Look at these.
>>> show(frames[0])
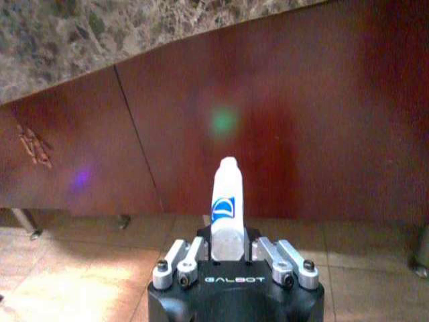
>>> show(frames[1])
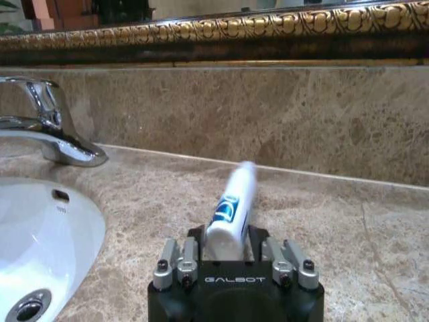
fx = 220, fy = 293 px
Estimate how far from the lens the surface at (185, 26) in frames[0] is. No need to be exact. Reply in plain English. Somewhere near 44cm.
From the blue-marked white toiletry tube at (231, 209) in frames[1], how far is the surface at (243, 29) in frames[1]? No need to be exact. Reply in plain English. Roughly 20cm in a straight line.
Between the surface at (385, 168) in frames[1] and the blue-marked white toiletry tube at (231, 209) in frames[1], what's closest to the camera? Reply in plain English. The blue-marked white toiletry tube at (231, 209) in frames[1] is nearer the lens.
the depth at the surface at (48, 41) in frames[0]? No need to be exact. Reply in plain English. About 41cm.
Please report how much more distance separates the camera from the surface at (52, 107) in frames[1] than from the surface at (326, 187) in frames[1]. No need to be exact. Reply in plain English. Looks like 7cm.
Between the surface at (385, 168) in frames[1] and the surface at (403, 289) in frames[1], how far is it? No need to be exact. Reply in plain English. It's about 17cm.
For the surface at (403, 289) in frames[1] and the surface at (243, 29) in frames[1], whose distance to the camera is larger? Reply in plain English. The surface at (243, 29) in frames[1] sits farther back.
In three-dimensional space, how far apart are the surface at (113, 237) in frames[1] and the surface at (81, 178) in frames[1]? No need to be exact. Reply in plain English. The distance is about 17cm.
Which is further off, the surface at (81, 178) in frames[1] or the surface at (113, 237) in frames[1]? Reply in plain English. Farther: the surface at (81, 178) in frames[1]
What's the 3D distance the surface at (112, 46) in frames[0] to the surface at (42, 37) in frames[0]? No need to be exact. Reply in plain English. ~12cm
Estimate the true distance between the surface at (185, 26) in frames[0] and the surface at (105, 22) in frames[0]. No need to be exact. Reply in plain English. 15cm
